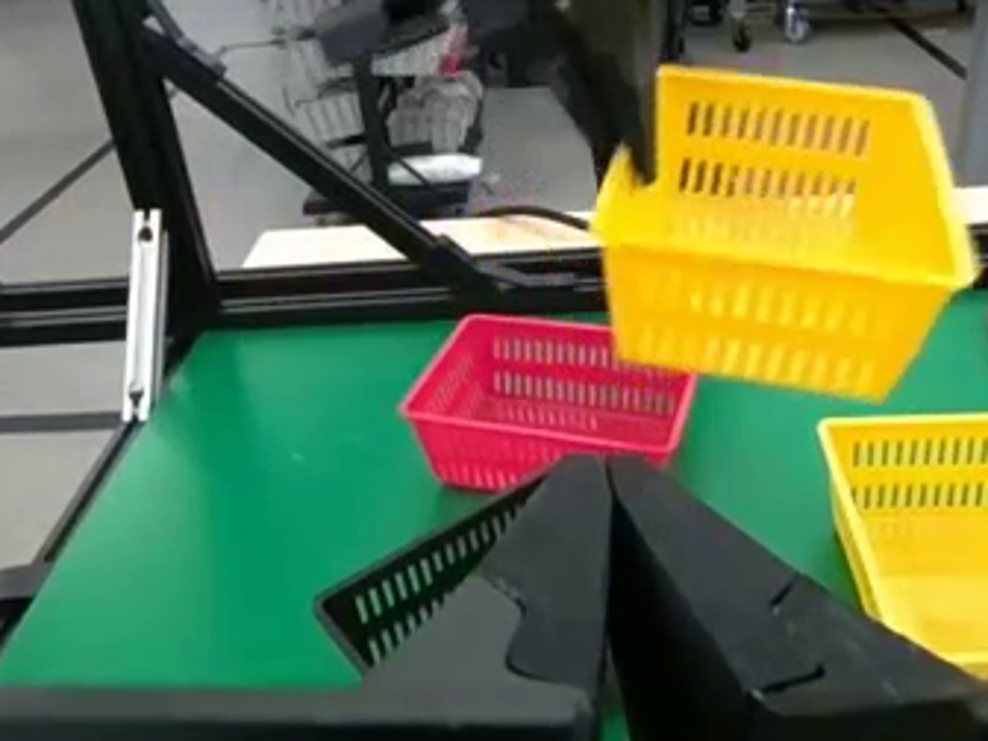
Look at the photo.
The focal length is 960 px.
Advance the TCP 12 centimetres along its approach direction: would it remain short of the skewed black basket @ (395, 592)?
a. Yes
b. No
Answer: a
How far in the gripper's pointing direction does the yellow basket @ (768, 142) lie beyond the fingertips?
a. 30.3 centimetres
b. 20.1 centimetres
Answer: a
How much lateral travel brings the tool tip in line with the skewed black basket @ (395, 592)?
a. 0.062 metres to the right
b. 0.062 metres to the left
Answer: b
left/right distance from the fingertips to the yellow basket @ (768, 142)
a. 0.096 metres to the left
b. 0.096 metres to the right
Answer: b
